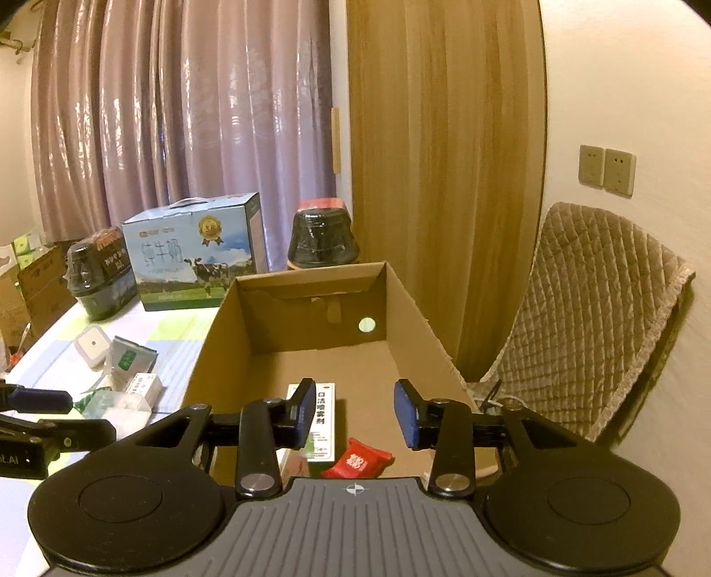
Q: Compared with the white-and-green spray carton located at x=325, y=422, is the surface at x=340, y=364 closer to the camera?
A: No.
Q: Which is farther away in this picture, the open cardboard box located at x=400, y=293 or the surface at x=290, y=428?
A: The open cardboard box located at x=400, y=293.
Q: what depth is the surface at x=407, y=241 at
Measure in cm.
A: 77.9 centimeters.
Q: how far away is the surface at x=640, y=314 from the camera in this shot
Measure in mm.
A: 399 millimeters.
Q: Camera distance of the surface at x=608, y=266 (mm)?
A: 487 millimeters.
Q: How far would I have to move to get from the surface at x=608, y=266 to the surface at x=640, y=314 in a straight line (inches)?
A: 4.9 inches.
